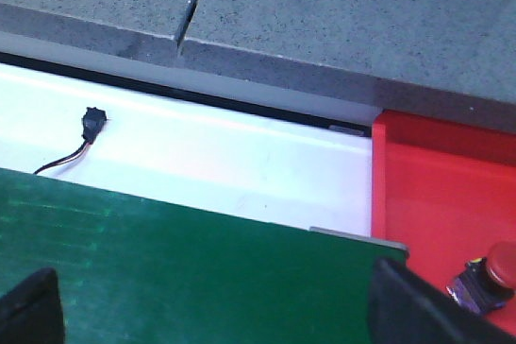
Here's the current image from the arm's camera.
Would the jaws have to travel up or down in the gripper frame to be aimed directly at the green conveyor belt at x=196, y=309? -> Down
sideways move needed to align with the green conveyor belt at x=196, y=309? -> Left 1.5 centimeters
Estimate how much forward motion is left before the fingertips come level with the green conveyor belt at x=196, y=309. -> ~17.5 centimeters
